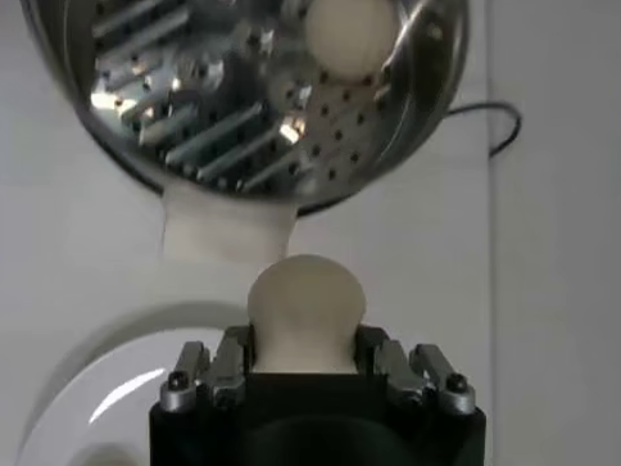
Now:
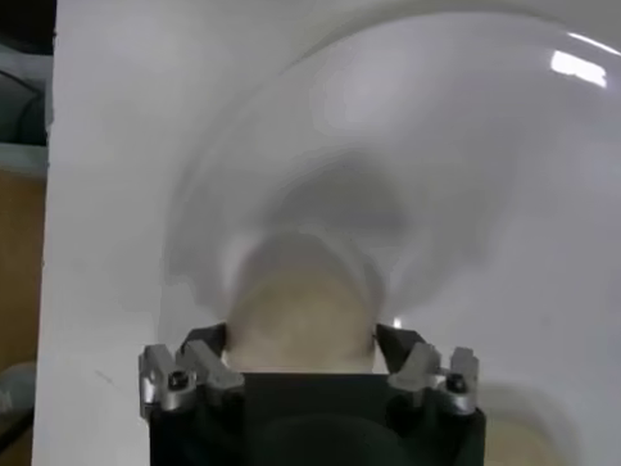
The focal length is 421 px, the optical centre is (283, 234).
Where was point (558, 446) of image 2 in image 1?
out of view
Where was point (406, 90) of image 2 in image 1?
[161, 361]
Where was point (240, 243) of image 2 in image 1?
[65, 450]
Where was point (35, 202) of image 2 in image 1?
out of view
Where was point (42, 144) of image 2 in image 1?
out of view
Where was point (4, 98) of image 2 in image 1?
out of view
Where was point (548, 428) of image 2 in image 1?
out of view
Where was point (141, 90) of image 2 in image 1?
[5, 354]
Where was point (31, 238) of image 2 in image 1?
out of view
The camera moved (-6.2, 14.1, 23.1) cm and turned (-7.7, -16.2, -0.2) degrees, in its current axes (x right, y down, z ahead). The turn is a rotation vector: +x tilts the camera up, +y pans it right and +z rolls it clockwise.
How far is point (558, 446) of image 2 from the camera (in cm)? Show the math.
Same point in image 1: out of view, so can't triangulate
Depth ~ 23.0 cm
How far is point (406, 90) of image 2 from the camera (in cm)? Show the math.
Same point in image 1: (161, 361)
Lens distortion: small
With the camera's turn undone = (161, 361) rotated by (7.7, 16.2, 0.2) degrees = (285, 297)
Shift in y = 297 - 90 = 207 px
Pixels from centre = 297 - 234 = 63 px
Depth = (focal length * move down - pixels from centre * move ahead) / shift = (421 * 14.1 - 63 * 23.1) / 207 = (5936.1 - 1455.3) / 207 = 4480.8 / 207 = 21.6 cm
